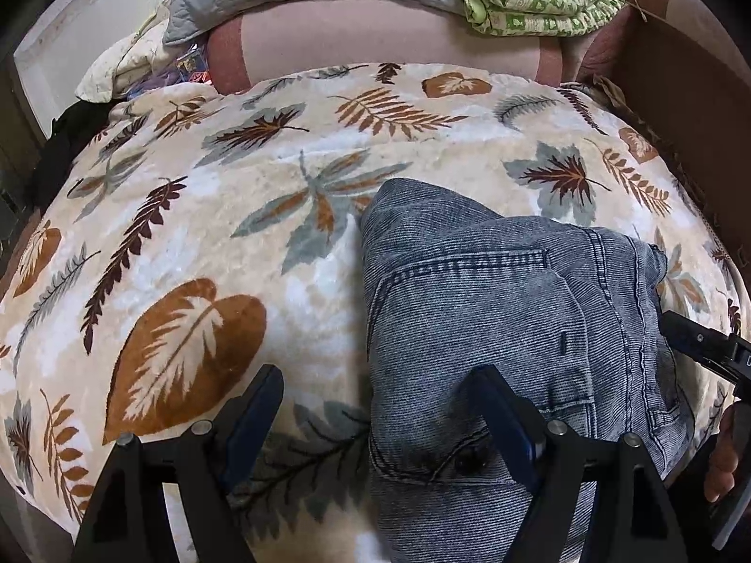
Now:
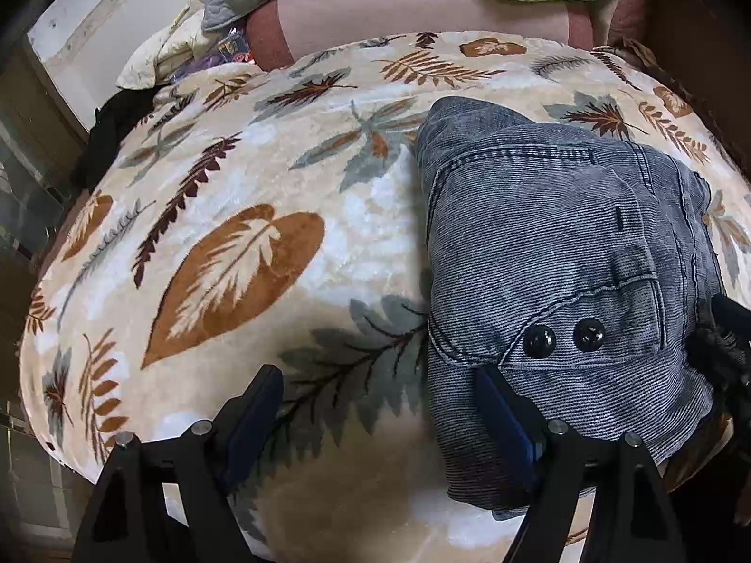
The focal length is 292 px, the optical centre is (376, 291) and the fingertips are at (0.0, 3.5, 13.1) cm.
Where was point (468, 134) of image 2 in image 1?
[417, 235]
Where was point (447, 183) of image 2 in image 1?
[388, 298]
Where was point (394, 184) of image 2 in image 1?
[338, 268]
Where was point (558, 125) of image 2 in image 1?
[514, 217]
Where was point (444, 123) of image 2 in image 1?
[393, 215]
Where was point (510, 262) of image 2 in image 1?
[445, 390]
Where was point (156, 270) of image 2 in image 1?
[104, 338]
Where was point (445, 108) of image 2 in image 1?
[395, 193]
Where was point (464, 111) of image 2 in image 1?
[415, 201]
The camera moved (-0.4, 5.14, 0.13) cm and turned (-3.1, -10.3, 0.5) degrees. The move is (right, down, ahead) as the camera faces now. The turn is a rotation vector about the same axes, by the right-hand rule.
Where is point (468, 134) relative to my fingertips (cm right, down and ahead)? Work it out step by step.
Match in image 1: (417, 235)
Lens distortion: too large to triangulate
Depth ≈ 14.4 cm
Right of the camera ≈ 5.3 cm
Down from the camera ≈ -9.0 cm
From the fingertips = (right, down, depth) − fingertips = (5.3, -9.0, 14.4) − (0.0, 3.5, 13.1) = (5.3, -12.5, 1.3) cm
Between the fingers? no
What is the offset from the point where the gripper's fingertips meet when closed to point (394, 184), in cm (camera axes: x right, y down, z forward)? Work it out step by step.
Match in image 1: (338, 268)
Lens distortion: too large to triangulate
Depth ≈ 20.7 cm
Right of the camera ≈ 1.3 cm
Down from the camera ≈ -8.0 cm
From the fingertips = (right, down, depth) − fingertips = (1.3, -8.0, 20.7) − (0.0, 3.5, 13.1) = (1.3, -11.5, 7.6) cm
Between the fingers? no
